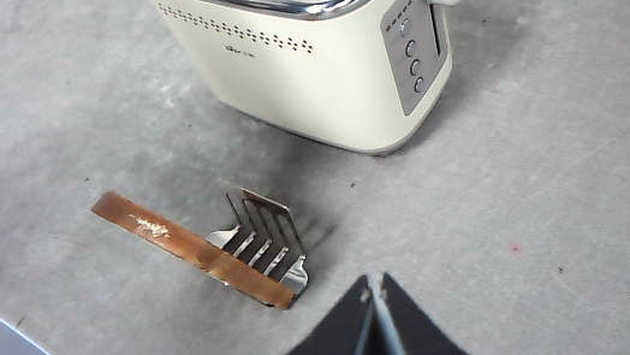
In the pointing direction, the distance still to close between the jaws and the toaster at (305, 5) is 0.286 meters.
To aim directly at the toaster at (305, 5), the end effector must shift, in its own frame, up.
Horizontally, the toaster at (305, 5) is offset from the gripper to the left.
